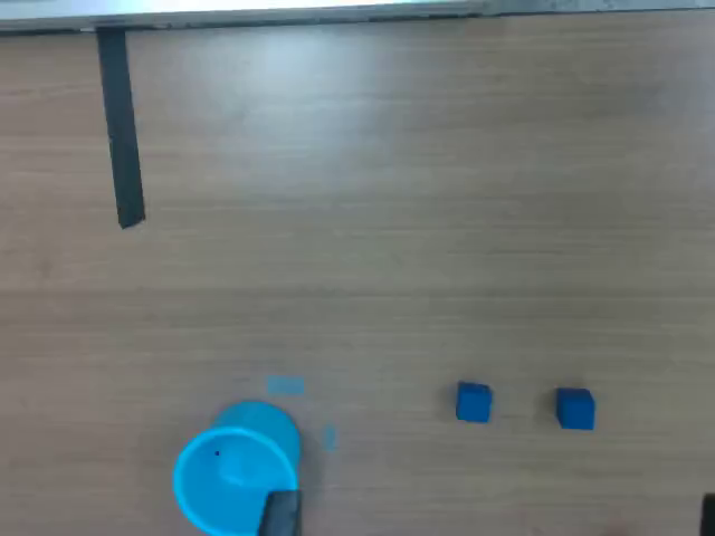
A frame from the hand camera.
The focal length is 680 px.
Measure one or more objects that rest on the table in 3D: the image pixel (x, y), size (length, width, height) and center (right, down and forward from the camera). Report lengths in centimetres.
1. blue cube: [575, 408], [2.8, 2.6, 2.8], [18.0, 11.6, 57.2] cm
2. blue cube: [474, 400], [2.7, 2.6, 2.6], [9.7, 11.2, 57.8] cm

